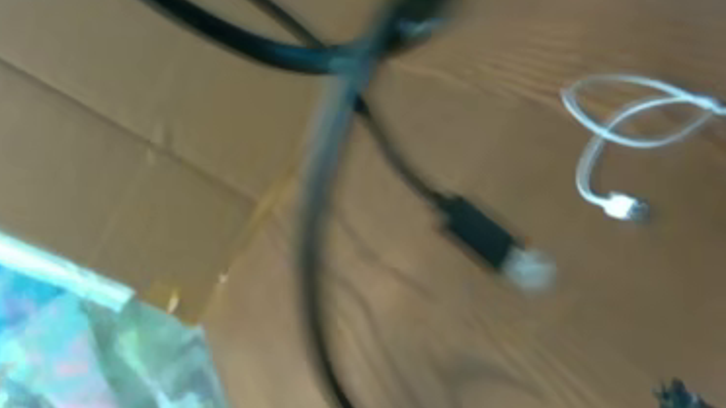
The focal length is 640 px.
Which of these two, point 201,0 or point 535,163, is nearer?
point 535,163

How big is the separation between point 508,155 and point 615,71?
0.105 meters

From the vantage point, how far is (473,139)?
1.981ft

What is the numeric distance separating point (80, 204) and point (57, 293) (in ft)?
0.437

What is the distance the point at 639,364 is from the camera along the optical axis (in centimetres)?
36.7

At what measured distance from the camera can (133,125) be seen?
81.2 centimetres

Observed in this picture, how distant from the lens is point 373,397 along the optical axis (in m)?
0.532

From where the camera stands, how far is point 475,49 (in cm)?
67.8

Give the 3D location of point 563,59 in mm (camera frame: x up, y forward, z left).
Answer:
(123, 558, -170)

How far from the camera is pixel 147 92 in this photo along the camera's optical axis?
80.7 centimetres

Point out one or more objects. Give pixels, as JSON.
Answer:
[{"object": "white cable", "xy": [684, 108]}, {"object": "black plug", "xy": [483, 243]}]

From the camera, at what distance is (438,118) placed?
2.194ft

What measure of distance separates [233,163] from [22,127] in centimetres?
26.8

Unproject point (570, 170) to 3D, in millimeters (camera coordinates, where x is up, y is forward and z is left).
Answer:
(24, 487, -155)

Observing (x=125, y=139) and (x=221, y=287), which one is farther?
(x=221, y=287)

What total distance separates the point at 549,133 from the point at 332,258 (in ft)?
0.917

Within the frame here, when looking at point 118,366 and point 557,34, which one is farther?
point 118,366

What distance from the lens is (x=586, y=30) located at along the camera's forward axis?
0.551m
